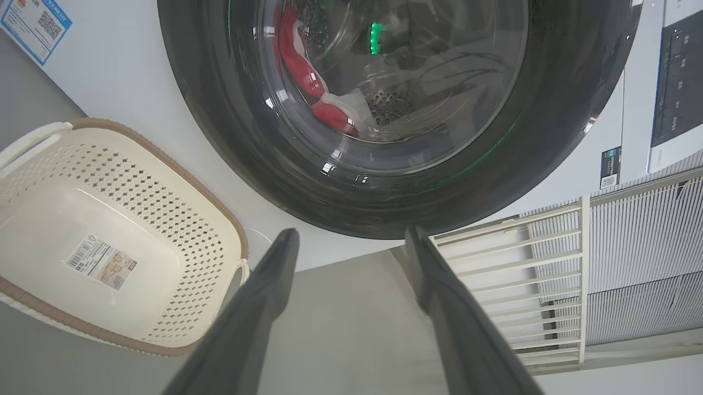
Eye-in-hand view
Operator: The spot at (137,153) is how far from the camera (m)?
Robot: 0.381 m
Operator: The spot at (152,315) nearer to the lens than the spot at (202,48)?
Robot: no
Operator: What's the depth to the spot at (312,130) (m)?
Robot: 0.412 m
